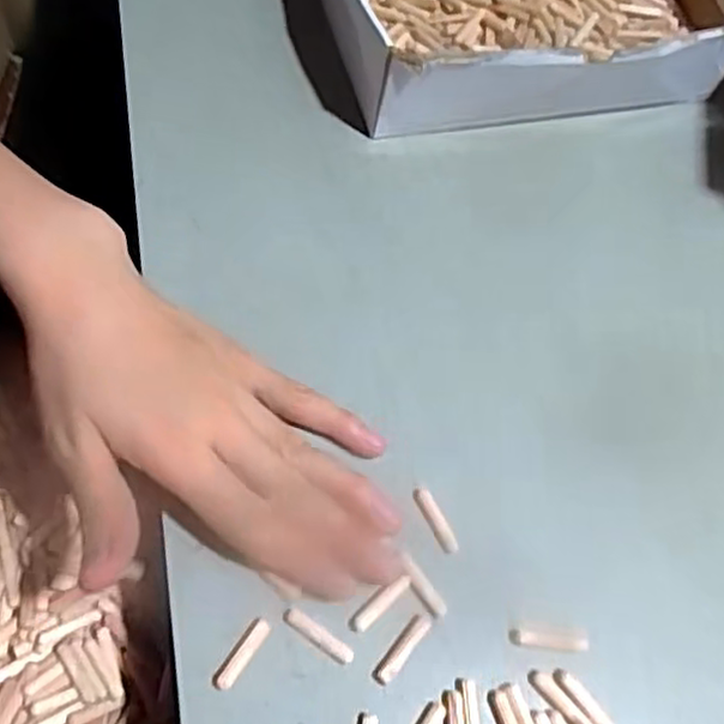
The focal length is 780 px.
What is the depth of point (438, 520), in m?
0.334
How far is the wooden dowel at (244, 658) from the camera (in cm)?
29.9
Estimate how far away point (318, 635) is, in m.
0.303
